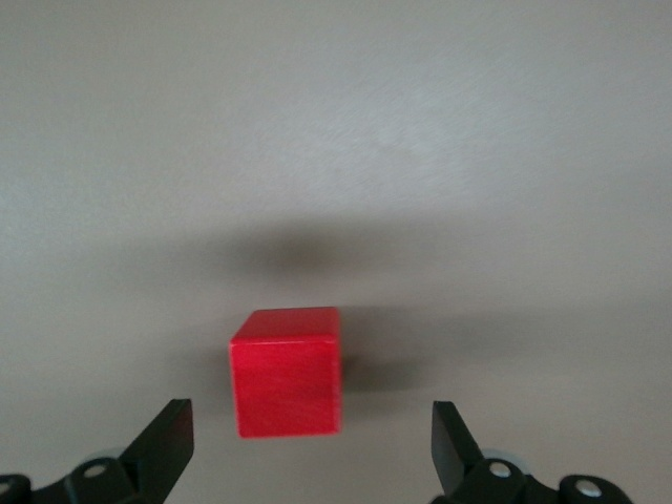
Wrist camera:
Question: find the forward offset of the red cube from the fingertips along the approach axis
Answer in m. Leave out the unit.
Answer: 0.03

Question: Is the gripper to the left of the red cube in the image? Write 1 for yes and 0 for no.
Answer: 0

